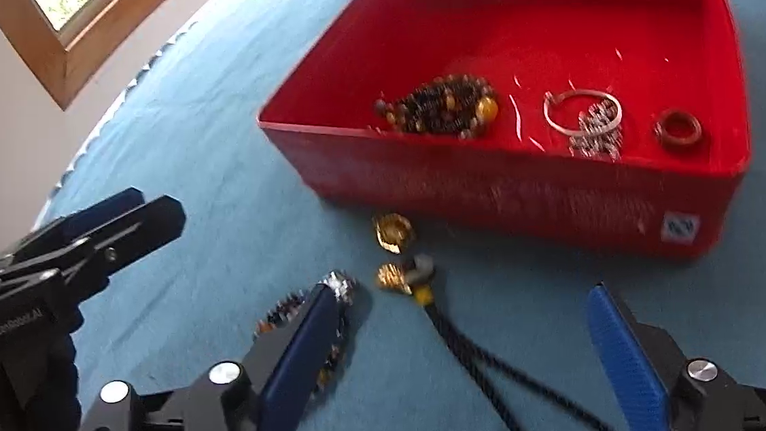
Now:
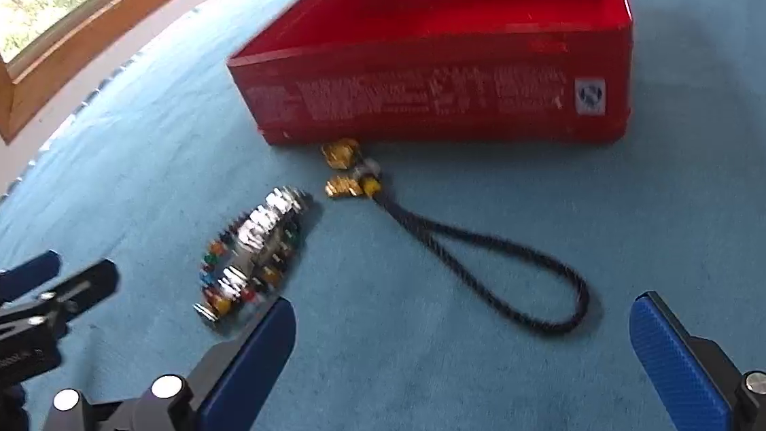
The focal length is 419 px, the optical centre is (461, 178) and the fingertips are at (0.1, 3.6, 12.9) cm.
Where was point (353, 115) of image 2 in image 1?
[405, 196]
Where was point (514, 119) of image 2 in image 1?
[588, 232]
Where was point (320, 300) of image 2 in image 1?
[368, 412]
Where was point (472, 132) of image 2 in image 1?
[538, 232]
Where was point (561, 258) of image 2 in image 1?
[606, 419]
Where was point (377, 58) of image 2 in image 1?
[431, 157]
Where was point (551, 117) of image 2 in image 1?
[631, 237]
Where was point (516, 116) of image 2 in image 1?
[591, 231]
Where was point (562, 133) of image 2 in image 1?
[641, 251]
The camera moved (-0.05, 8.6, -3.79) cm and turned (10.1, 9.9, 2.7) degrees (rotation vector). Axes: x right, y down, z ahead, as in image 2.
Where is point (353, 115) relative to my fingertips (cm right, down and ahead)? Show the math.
Same point in image 1: (405, 196)
Lens distortion: small
With the camera's turn undone = (405, 196) rotated by (-10.1, -9.9, -2.7) degrees = (329, 278)
Shift in y = 278 - 115 = 163 px
Pixels from centre = 278 - 178 = 100 px
Depth = (focal length * move down - pixels from centre * move ahead) / shift = (419 * 8.6 - 100 * (-3.79)) / 163 = (3603.4 - (-379)) / 163 = 3982.4 / 163 = 24.4 cm
Right of the camera: about -6.5 cm
Down from the camera: about -3.7 cm
Offset = (right, down, depth) - fingertips = (-6.5, -3.7, 24.4) - (0.1, 3.6, 12.9) = (-6.6, -7.3, 11.5) cm
If I closed now, would that point be between the fingertips? no
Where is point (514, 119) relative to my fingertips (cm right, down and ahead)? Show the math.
Same point in image 1: (588, 232)
Lens distortion: small
With the camera's turn undone = (588, 232) rotated by (-10.1, -9.9, -2.7) degrees = (519, 302)
Shift in y = 302 - 119 = 183 px
Pixels from centre = 302 - 178 = 124 px
Depth = (focal length * move down - pixels from centre * move ahead) / shift = (419 * 8.6 - 124 * (-3.79)) / 183 = (3603.4 - (-469.96)) / 183 = 4073.36 / 183 = 22.3 cm
Right of the camera = (x - centre x) * depth / focal length = (514 - 461) * 22.3 / 419 = 2.8 cm
Down from the camera = (y - centre y) * depth / focal length = (119 - 178) * 22.3 / 419 = -3.1 cm
Offset = (right, down, depth) - fingertips = (2.8, -3.1, 22.3) - (0.1, 3.6, 12.9) = (2.7, -6.7, 9.4) cm
If I closed now, would that point be between the fingertips? no
